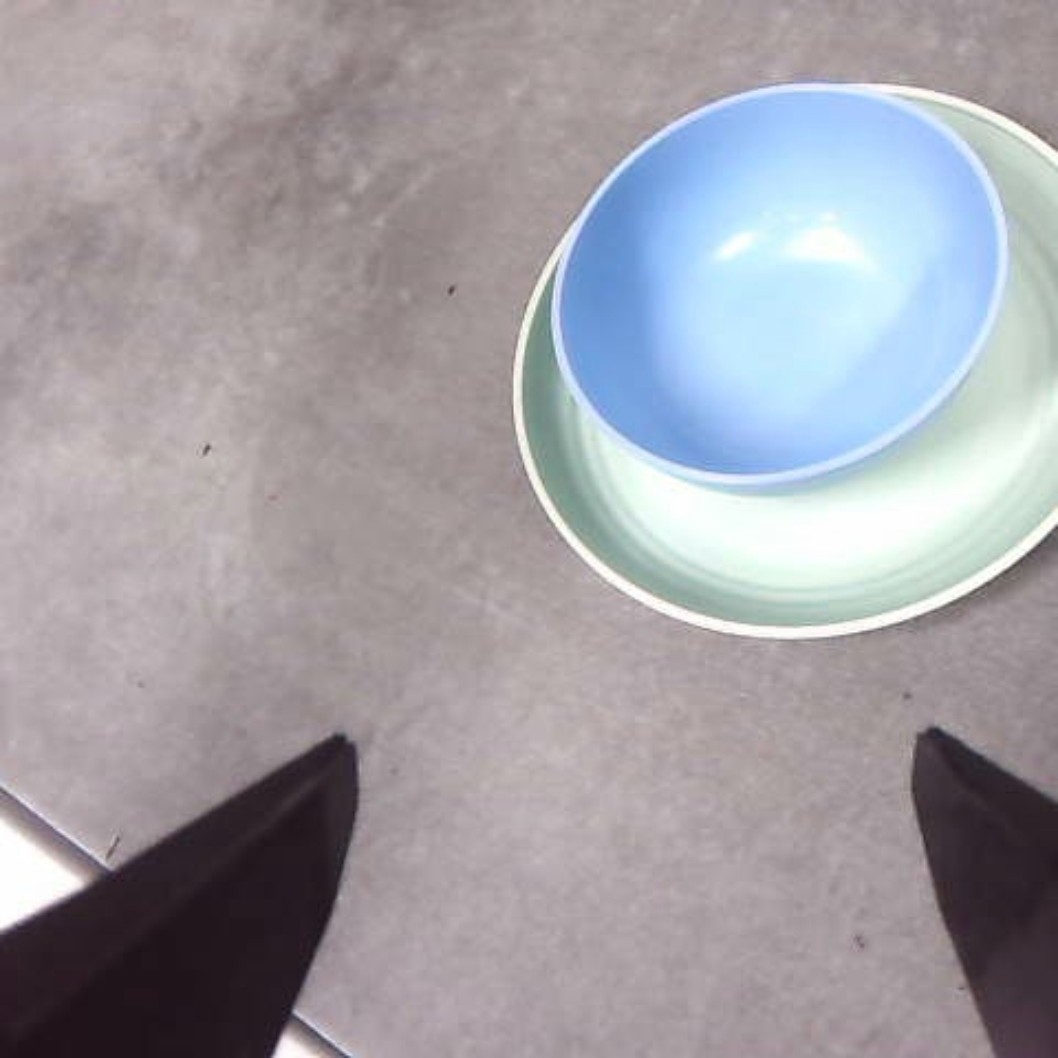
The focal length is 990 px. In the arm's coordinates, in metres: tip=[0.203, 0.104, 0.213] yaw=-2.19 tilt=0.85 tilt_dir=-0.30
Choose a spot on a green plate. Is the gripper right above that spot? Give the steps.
Green plate: at (873, 545)
Where the gripper would land: (855, 888)
Offset right in the image ≈ 0.016 m
Offset up in the image ≈ 0.102 m
Image right, in the arm's axes = (cos(yaw), sin(yaw)) = (cos(-2.19), sin(-2.19)) = (-0.580, -0.814)
Image up, in the arm's axes = (-sin(yaw), cos(yaw)) = (0.814, -0.580)
Move = offset right × image right + offset up × image up = 0.016 × (-0.580, -0.814) + 0.102 × (0.814, -0.580) = (0.074, -0.072) m
New position = tip + move = (0.203, 0.104) + (0.074, -0.072) = (0.277, 0.032) m
Distance to move = √(0.074² + (-0.072)²) = 0.103 m
Lined up (within 0.02 m)? 0.103 ≥ 0.02, so no
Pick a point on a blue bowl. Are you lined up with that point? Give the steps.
Blue bowl: at (781, 281)
Where the gripper would land: (855, 888)
Offset right in the image ≈ -0.007 m
Offset up in the image ≈ 0.208 m
Image right, in the arm's axes = (cos(yaw), sin(yaw)) = (cos(-2.19), sin(-2.19)) = (-0.580, -0.814)
Image up, in the arm's axes = (-sin(yaw), cos(yaw)) = (0.814, -0.580)
Move = offset right × image right + offset up × image up = -0.007 × (-0.580, -0.814) + 0.208 × (0.814, -0.580) = (0.173, -0.115) m
New position = tip + move = (0.203, 0.104) + (0.173, -0.115) = (0.376, -0.011) m
Distance to move = √(0.173² + (-0.115)²) = 0.208 m
Lined up (within 0.02 m)? 0.208 ≥ 0.02, so no
